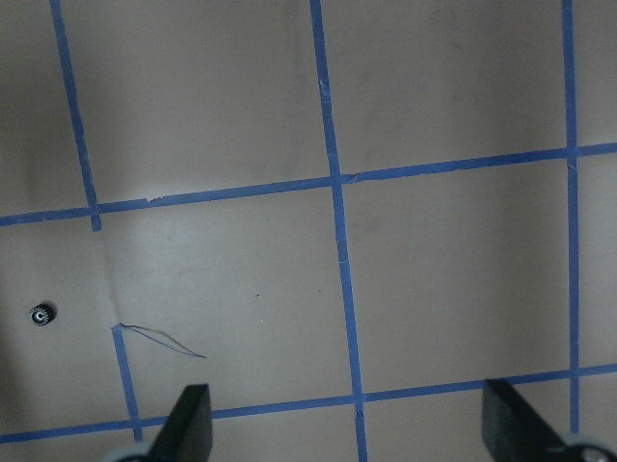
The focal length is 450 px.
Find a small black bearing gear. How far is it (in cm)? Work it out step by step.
Pixel: (43, 313)
Opposite edges: (32, 321), (53, 307)
Size in the image = √((53 − 32)² + (321 − 307)²) = 25 px
Real size ≈ 2.5 cm
Distance from the camera = focal length × real size ÷ size in the image = 450 × 2.5 ÷ 25 = 45.0 cm
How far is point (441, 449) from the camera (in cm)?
50.2
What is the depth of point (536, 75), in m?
0.43
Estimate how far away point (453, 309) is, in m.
0.47
